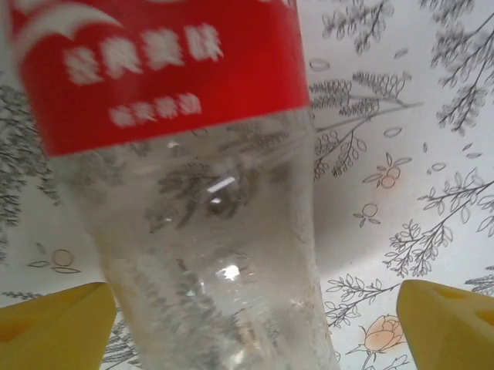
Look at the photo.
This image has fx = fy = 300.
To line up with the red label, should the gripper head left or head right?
Left

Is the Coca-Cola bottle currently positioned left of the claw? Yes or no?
Yes

